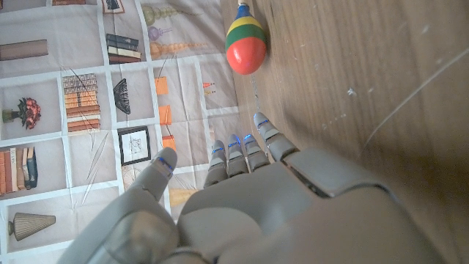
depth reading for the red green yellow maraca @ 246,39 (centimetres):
20.0
